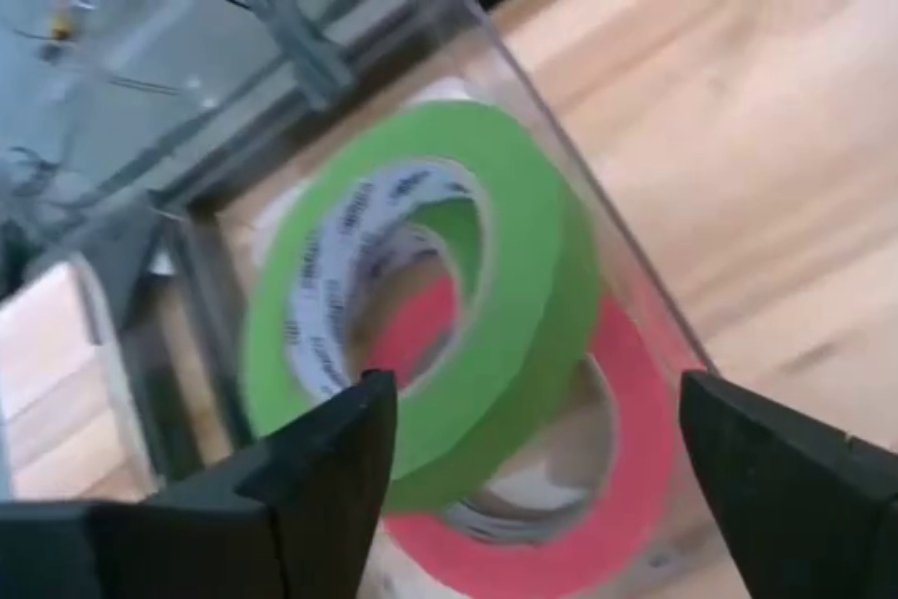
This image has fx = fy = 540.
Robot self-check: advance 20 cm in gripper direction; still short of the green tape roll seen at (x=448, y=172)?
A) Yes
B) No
B)
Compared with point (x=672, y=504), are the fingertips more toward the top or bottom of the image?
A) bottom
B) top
B)
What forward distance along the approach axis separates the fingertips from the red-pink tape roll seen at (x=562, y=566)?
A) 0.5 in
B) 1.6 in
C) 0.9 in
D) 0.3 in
B)
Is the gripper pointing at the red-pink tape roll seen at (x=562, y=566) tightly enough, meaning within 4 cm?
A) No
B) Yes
A)
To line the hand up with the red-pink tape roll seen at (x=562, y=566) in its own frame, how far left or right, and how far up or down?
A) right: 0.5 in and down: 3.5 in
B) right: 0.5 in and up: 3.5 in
A)
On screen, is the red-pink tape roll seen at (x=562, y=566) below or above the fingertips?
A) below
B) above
A)
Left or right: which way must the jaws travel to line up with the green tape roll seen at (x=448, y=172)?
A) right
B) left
B)
